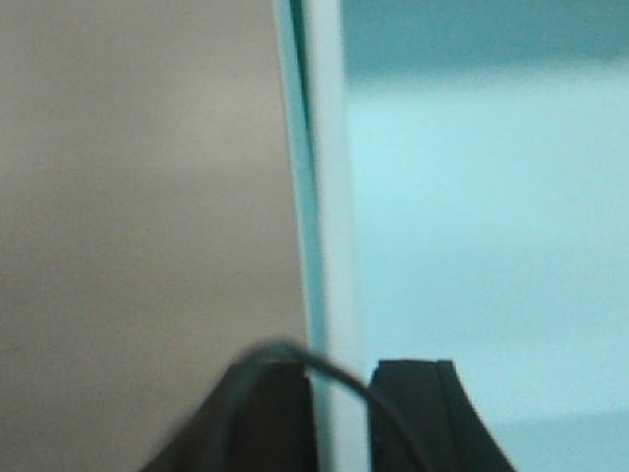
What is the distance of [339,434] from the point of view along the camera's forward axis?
10.0 centimetres

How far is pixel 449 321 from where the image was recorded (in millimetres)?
209

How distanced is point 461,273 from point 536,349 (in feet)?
0.108

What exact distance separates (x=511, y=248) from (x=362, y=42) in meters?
0.079

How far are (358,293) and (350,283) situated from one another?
117 mm

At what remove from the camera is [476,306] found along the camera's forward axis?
202 mm

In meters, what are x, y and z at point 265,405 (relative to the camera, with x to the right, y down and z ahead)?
(-0.007, 0.023, 0.095)

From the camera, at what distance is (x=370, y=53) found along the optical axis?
0.219m

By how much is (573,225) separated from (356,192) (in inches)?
2.84

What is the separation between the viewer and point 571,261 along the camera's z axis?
0.656ft

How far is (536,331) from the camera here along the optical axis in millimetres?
204

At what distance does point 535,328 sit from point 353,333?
4.19 inches

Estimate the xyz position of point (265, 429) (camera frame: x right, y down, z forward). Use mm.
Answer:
(-6, 24, 91)

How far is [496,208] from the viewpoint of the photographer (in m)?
0.201

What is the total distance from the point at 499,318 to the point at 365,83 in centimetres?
8.4

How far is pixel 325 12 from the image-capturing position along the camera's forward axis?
0.117m

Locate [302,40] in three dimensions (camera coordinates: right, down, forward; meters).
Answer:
(-0.002, -0.034, 0.123)

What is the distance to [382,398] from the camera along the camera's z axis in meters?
0.092
